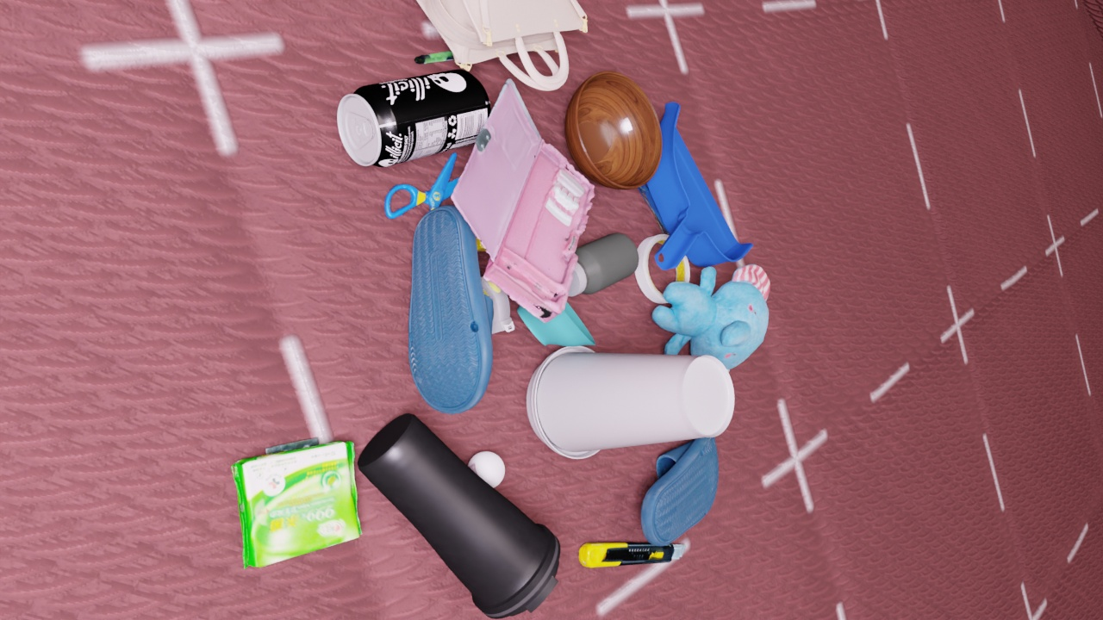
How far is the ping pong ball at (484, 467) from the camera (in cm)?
84.4
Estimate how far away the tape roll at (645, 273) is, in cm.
108.1
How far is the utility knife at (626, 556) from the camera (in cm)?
99.1
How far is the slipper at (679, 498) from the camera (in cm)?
102.6
